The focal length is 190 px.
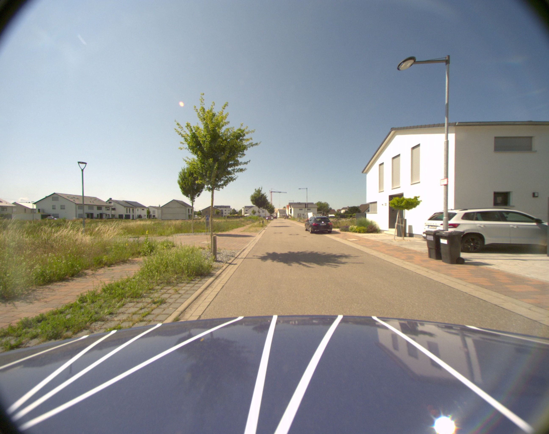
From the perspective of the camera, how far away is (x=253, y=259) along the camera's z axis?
7.75 metres

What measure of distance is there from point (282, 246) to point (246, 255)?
277cm

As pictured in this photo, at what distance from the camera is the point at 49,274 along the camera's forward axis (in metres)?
4.34

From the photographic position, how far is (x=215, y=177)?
24.7ft

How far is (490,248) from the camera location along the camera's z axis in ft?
22.4

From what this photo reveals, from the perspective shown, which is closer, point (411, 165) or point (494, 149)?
point (494, 149)

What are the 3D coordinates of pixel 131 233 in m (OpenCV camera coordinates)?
(-11.81, 1.17, 15.77)

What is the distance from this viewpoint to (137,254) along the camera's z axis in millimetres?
7390

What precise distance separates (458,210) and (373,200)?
26.2ft

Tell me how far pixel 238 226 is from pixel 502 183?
2337 cm

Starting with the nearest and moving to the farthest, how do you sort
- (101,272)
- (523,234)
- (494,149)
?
(101,272)
(523,234)
(494,149)

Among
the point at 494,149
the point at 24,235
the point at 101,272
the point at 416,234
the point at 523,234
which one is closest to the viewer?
the point at 101,272

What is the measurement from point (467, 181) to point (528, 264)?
480 centimetres

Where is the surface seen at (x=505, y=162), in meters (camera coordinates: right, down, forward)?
(10.81, -2.66, 9.08)

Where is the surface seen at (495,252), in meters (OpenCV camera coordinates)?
(8.66, 1.32, 7.59)

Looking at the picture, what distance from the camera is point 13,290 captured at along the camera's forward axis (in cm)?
371

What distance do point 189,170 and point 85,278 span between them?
441 centimetres

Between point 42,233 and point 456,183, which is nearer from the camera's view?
point 456,183

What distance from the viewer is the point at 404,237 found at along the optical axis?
12089mm

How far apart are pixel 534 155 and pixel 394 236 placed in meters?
7.15

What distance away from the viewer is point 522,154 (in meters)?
9.03

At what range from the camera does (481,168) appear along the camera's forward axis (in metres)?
9.11

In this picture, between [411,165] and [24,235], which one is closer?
[411,165]
